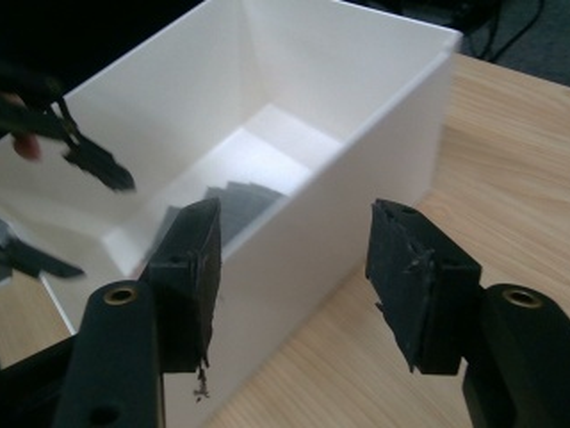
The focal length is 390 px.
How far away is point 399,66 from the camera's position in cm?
27.8

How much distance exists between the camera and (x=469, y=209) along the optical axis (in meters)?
0.33

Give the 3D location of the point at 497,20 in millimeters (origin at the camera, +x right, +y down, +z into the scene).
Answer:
(760, -694, 1436)

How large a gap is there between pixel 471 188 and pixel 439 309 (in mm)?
302

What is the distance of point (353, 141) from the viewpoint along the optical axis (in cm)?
20.6

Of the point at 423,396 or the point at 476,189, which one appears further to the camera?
the point at 476,189

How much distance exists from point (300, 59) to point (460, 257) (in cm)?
31.6

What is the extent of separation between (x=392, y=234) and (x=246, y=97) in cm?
36.0

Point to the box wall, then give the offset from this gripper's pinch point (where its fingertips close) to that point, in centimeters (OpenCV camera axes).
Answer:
[344,179], offset (3.3, -2.6, 10.9)

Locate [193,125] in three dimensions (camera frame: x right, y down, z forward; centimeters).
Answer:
(-9.3, -8.9, 38.7)

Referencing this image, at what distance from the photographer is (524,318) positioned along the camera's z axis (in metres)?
0.07

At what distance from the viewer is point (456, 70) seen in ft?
1.43

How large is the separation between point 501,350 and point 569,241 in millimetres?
299

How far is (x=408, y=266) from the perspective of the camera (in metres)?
0.08

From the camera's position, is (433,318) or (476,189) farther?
(476,189)

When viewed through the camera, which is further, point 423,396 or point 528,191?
point 528,191

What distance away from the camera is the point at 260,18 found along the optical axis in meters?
0.35

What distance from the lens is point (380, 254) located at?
9.6 centimetres

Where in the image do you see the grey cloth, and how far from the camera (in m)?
(237, 202), 0.377 m
